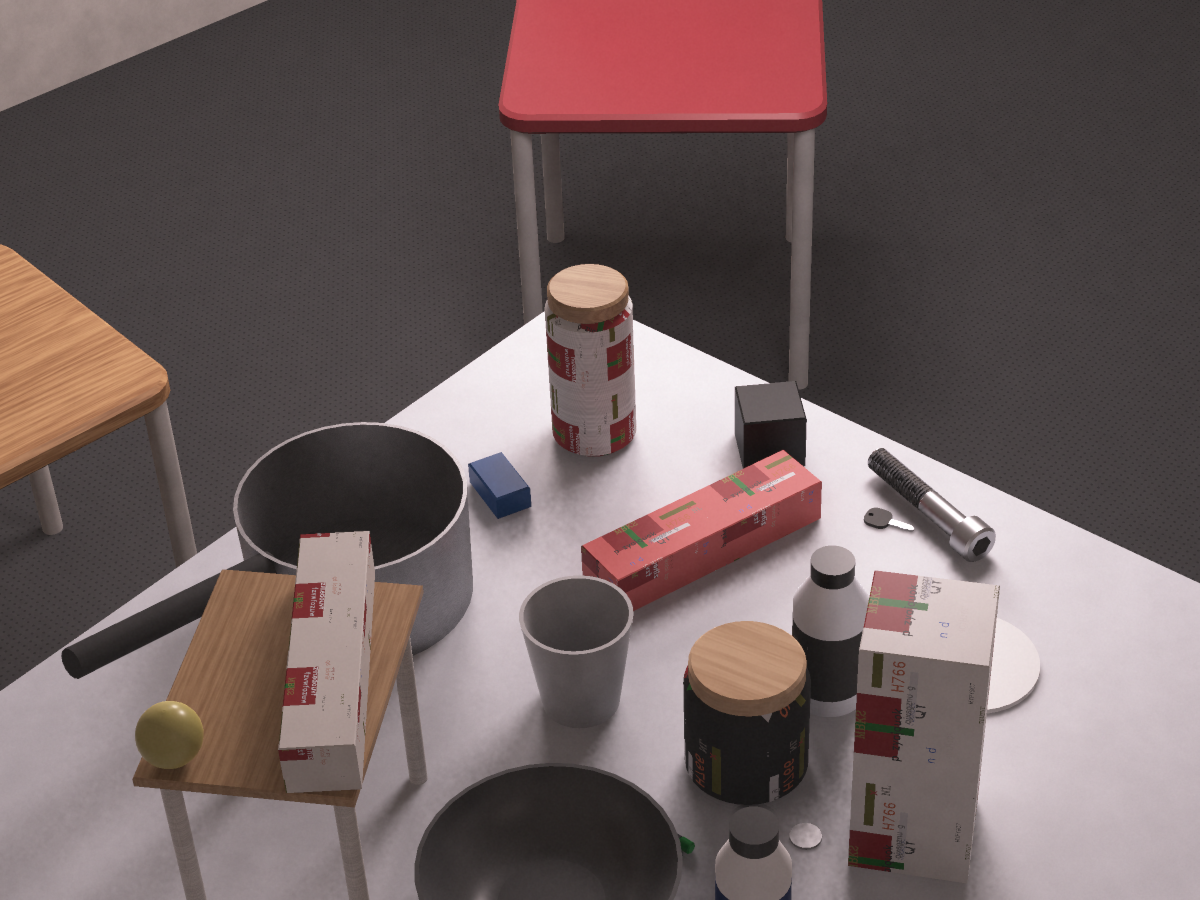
[request] From the block at pixel 499,485, how far is the jar at pixel 746,713? Answer in a sentence.
[reply] The 3D distance between the block at pixel 499,485 and the jar at pixel 746,713 comes to 37 centimetres.
[request] From the box at pixel 706,529, how far is the spot at 592,565? Answer in a sentence.
[reply] The 3D distance between the box at pixel 706,529 and the spot at 592,565 comes to 9 centimetres.
[request] From the spot at 979,522, how far is the spot at 804,386? Answer in a sentence.
[reply] The 3D distance between the spot at 979,522 and the spot at 804,386 comes to 156 centimetres.
[request] From the spot at 177,614, how far is the spot at 699,341? Answer in a sentence.
[reply] The 3D distance between the spot at 177,614 and the spot at 699,341 comes to 188 centimetres.
[request] From the spot at 769,486, how far is the spot at 822,504? Answer in a sentence.
[reply] The 3D distance between the spot at 769,486 and the spot at 822,504 comes to 6 centimetres.
[request] In this image, is the jar at pixel 746,713 over 300 centimetres away from the camera? (Y/N)
[reply] N
[request] Can you tell how far the box at pixel 706,529 is from the camera? Answer in a sentence.
[reply] Measured from the camera, the box at pixel 706,529 is 165 centimetres away.
